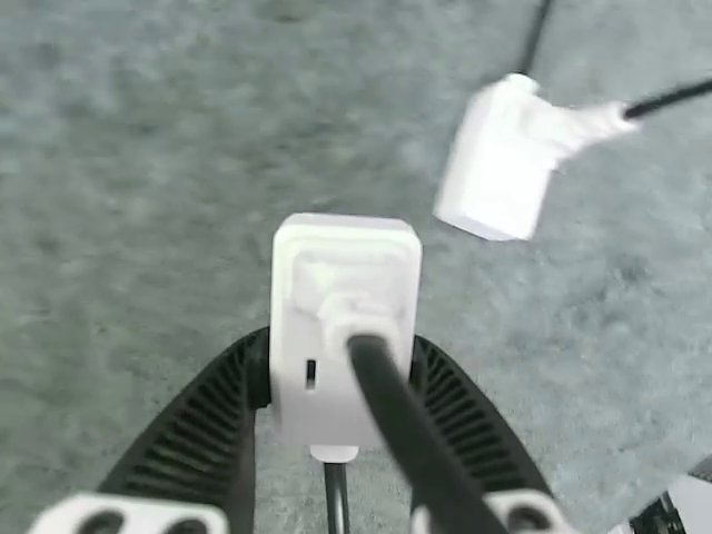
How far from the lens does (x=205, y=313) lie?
0.15m

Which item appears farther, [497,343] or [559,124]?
[497,343]

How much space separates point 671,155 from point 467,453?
0.19m

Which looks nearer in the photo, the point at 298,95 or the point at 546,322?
the point at 298,95

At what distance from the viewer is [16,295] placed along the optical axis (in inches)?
5.37

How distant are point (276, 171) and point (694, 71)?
0.19 metres

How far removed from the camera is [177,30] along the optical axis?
14.8cm

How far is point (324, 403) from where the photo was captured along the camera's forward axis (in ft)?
0.36

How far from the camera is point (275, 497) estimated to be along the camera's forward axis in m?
0.16

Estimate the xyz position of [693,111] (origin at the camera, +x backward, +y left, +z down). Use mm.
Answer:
(-217, -147, -65)

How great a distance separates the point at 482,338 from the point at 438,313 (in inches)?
0.82

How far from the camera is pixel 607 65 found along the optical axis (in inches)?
7.88

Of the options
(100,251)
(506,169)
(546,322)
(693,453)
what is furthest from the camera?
(693,453)

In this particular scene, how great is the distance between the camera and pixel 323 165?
0.536 feet

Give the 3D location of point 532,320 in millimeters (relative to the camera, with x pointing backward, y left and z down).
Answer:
(-194, -69, 22)

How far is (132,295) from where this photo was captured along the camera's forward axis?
5.74 inches

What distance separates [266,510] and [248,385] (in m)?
0.08

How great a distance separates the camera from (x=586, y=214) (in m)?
0.20

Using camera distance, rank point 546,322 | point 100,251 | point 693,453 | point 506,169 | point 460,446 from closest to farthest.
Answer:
1. point 460,446
2. point 100,251
3. point 506,169
4. point 546,322
5. point 693,453

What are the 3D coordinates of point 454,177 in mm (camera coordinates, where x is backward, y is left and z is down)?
(-174, -36, -29)

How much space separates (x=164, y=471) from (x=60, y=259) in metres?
0.08

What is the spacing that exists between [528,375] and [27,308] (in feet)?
0.55

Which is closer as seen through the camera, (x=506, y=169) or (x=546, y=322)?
(x=506, y=169)
